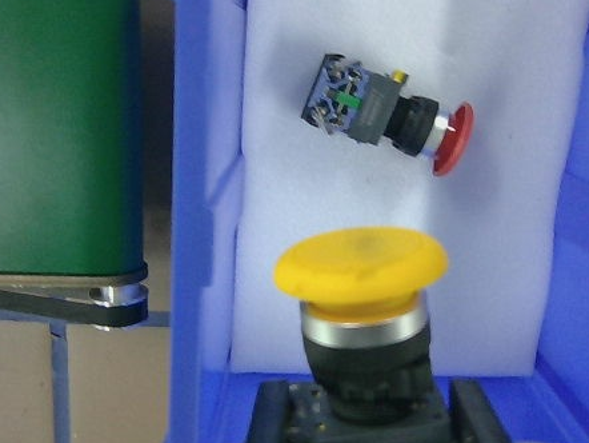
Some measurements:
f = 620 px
> Quick question, how long is the yellow button located at [356, 272]?
41 millimeters
> From this vantage point, how far off is the yellow button located at [356, 272]?
142 millimeters
